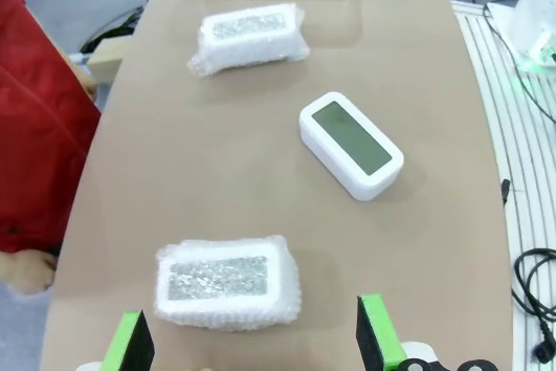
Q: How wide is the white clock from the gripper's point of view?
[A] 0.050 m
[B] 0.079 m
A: [B] 0.079 m
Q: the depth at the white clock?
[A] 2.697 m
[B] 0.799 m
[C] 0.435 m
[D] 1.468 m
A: [C] 0.435 m
